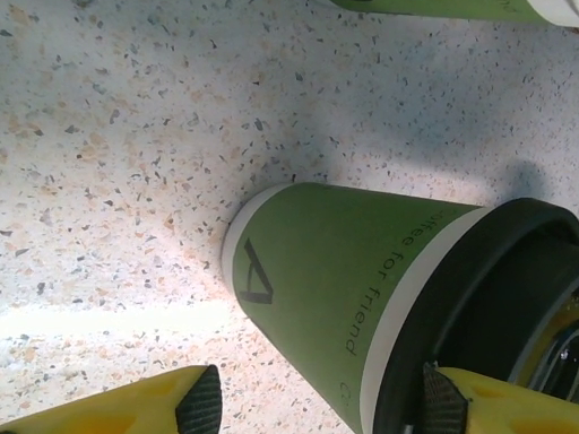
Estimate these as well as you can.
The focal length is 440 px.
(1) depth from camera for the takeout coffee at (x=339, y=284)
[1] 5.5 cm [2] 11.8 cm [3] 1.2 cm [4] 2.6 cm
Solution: [2]
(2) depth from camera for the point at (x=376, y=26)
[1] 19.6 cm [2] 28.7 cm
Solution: [1]
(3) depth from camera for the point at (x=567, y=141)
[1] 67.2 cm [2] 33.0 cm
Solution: [2]
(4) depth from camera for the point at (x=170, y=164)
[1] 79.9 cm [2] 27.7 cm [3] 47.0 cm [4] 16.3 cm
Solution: [4]
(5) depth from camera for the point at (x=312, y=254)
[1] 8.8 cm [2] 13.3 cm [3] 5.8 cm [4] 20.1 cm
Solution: [2]
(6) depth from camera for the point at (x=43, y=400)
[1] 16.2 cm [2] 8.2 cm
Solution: [1]
